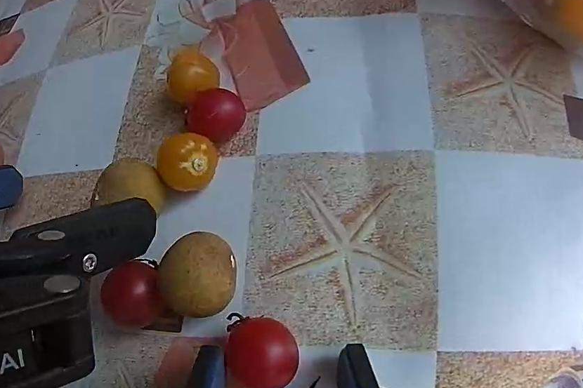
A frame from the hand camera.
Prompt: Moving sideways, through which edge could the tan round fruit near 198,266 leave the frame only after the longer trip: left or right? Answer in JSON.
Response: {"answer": "right"}

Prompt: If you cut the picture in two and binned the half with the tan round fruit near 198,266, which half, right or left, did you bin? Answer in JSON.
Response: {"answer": "left"}

